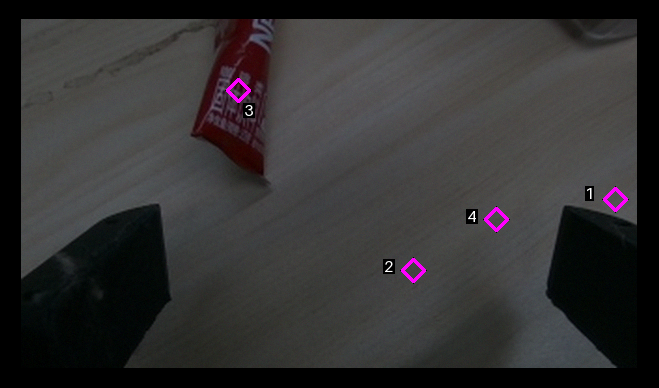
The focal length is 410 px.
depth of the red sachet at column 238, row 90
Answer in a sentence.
The image puts the red sachet at column 238, row 90 at a depth of 4.3 in.
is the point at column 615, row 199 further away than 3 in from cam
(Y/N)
Y.
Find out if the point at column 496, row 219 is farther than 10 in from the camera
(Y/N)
N.
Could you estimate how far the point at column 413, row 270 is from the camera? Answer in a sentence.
Looking through the camera, the point at column 413, row 270 is about 4.4 in away.
